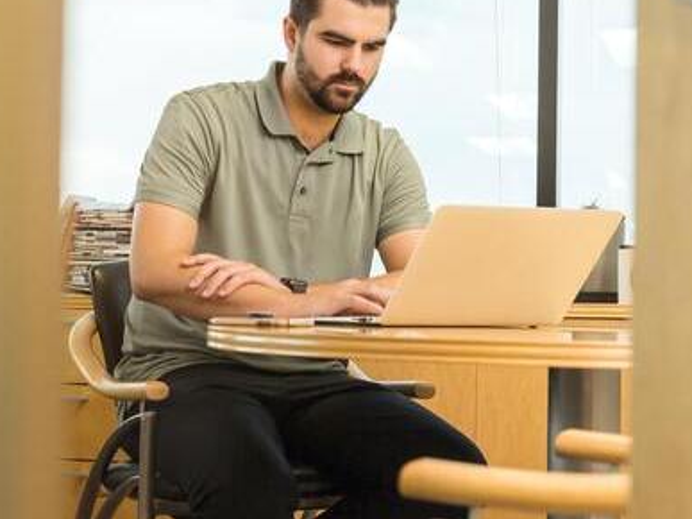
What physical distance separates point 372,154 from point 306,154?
6.0 inches

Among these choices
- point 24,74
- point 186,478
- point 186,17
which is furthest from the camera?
point 186,17

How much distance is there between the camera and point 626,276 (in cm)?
351

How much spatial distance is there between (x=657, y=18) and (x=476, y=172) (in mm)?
3531

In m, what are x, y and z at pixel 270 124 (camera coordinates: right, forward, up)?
(-0.14, 2.93, 0.25)

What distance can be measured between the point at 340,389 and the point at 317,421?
0.39ft

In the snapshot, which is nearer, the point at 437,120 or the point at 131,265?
the point at 131,265

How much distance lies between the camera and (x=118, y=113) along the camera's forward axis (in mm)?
4289

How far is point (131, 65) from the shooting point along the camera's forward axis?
426 cm

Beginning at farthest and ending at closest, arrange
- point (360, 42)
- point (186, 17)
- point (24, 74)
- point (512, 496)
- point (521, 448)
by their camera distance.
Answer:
point (186, 17)
point (521, 448)
point (360, 42)
point (512, 496)
point (24, 74)

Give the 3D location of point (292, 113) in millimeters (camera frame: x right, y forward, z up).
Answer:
(-103, 2976, 278)

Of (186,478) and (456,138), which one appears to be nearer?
(186,478)

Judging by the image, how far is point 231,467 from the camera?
2.44 meters

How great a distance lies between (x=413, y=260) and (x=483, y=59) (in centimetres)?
204

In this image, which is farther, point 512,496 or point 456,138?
point 456,138

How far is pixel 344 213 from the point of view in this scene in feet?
9.67

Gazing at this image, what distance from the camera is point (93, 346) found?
3259 mm

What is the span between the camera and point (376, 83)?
4109mm

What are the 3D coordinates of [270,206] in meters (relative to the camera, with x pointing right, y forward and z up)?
(-0.14, 2.91, 0.10)

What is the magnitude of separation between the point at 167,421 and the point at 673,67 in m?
2.09

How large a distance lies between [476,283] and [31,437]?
165 cm

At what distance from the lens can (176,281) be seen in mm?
2656

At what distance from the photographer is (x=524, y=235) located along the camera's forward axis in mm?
2172
